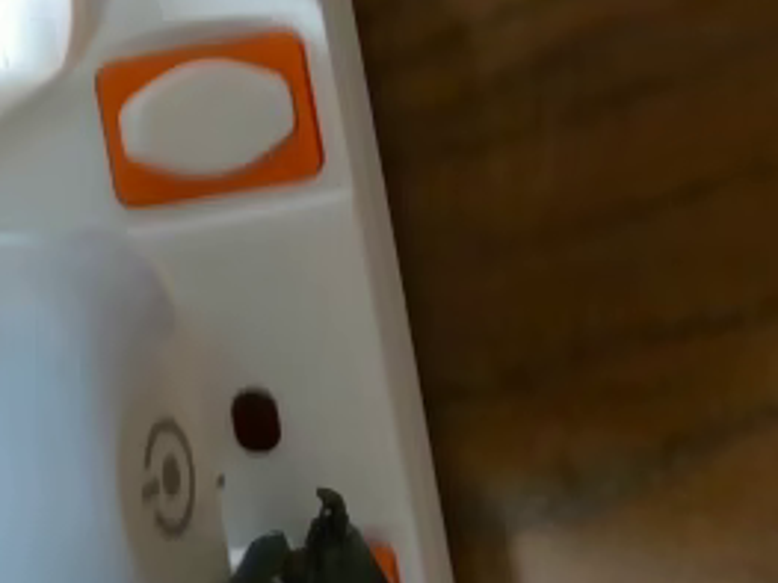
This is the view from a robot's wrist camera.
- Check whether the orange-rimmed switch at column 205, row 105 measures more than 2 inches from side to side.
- No.
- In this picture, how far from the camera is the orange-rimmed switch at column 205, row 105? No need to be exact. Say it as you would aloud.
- Four inches.
